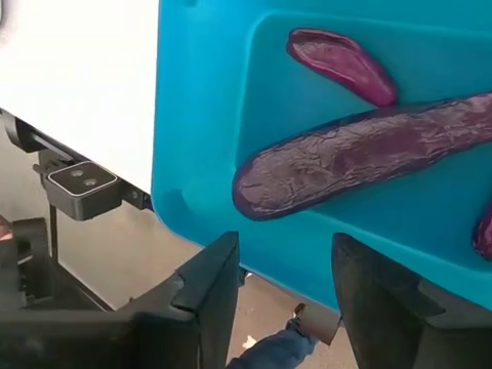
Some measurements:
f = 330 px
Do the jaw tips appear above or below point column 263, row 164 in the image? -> The jaw tips appear below point column 263, row 164 in the image.
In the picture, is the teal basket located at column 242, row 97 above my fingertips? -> Yes.
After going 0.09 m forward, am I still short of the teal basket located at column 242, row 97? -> Yes
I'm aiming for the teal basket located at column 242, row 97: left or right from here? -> The teal basket located at column 242, row 97? left.
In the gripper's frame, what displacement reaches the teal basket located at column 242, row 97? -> Shift 0.020 m left, 0.034 m up and 0.120 m forward.
